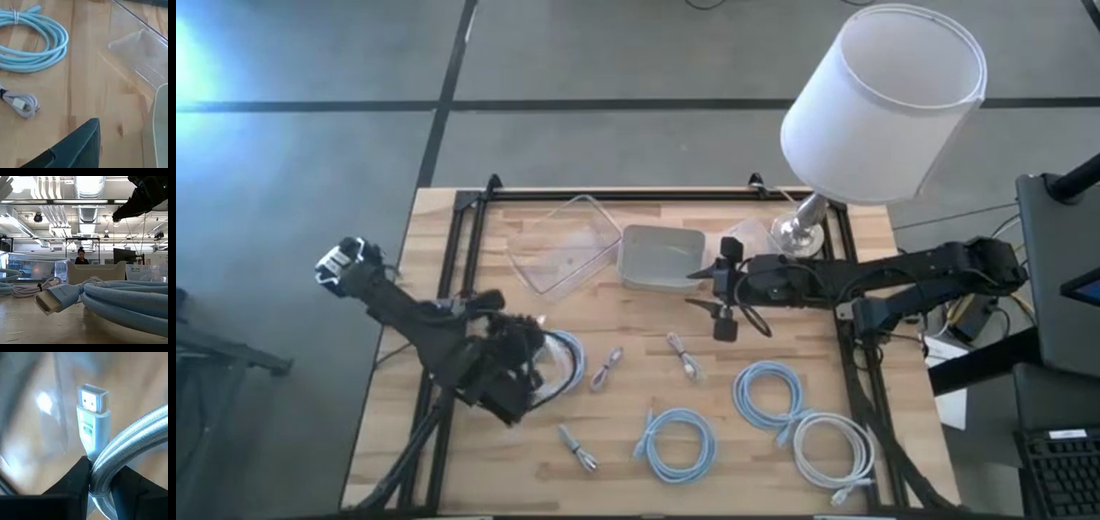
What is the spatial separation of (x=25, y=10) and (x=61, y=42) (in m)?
0.137

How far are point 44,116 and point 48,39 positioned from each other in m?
0.153

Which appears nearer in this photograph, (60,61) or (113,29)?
(60,61)

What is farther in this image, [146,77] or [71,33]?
[71,33]

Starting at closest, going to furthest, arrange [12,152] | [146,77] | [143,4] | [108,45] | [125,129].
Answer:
[12,152] → [125,129] → [146,77] → [108,45] → [143,4]

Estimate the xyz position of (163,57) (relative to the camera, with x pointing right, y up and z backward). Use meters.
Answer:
(0.154, 0.051, -0.456)

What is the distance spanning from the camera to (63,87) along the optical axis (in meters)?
0.375

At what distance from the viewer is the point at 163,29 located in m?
0.525

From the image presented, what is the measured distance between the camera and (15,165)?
28.8 cm

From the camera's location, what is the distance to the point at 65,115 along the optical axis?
34.1 centimetres

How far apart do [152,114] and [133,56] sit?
0.186m

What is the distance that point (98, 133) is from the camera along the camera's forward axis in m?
0.096

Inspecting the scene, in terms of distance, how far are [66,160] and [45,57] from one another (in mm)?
334

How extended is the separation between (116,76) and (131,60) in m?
0.054

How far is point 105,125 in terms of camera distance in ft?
1.103

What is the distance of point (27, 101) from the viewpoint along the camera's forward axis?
31.9 cm

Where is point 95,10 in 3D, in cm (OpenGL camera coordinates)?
(2.8, 15.7, -53.2)

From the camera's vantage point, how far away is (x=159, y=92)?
0.964 feet

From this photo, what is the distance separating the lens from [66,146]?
0.079 metres

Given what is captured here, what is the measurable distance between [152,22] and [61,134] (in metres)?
0.349

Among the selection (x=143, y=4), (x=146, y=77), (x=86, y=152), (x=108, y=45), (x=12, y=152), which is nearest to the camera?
(x=86, y=152)

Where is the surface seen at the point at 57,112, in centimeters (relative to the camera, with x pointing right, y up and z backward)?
(-3.5, -3.9, -34.3)

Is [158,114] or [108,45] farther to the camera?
[108,45]
